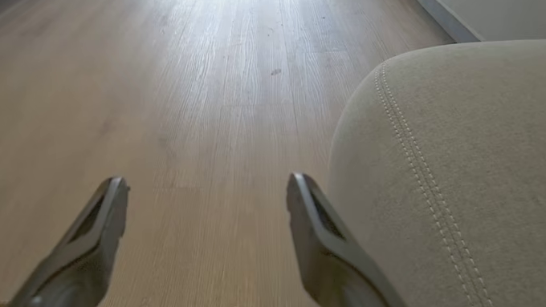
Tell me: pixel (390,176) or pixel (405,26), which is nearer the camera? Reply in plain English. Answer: It looks like pixel (390,176) is nearer.
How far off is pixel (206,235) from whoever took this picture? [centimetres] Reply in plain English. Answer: Depth: 68 cm.
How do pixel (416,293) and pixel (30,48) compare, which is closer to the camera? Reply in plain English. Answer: Pixel (416,293) is nearer.
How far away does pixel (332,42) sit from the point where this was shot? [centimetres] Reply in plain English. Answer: It's 123 cm away.
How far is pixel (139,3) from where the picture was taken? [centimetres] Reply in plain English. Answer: I'd say 160 cm.
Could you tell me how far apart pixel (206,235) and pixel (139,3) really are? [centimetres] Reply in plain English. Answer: That's roughly 129 cm.
